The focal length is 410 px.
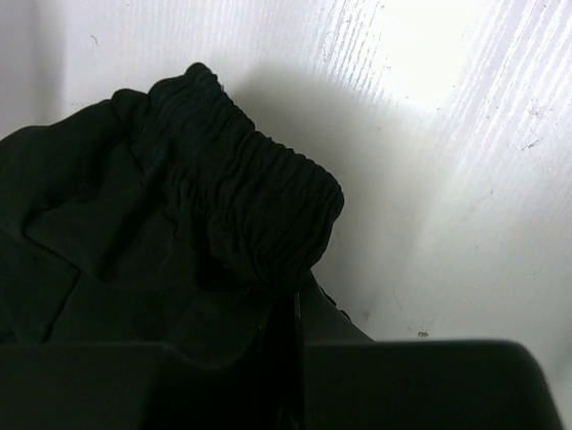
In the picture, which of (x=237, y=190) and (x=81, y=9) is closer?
(x=237, y=190)

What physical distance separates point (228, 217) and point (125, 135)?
0.069 metres

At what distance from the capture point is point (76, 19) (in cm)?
23.6

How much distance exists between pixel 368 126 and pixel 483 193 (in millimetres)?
58

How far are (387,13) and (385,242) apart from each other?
0.101 m

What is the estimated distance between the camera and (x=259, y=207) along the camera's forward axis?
123mm

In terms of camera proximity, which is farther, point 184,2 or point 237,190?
point 184,2

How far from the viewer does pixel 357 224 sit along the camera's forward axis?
0.199 meters

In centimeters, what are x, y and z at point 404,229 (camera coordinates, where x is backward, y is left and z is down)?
(-18.9, -5.6, 0.7)

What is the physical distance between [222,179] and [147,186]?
0.040 metres

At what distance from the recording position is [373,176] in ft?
0.616

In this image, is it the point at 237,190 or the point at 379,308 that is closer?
the point at 237,190

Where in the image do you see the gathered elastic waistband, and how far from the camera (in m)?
(250, 183), 0.126 m

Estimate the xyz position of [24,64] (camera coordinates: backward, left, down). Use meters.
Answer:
(-0.266, 0.169, -0.097)

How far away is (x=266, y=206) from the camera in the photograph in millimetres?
123

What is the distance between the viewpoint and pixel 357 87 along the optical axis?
178 mm

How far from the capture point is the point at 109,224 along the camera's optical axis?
15.6 centimetres

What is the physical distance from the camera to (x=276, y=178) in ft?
0.411
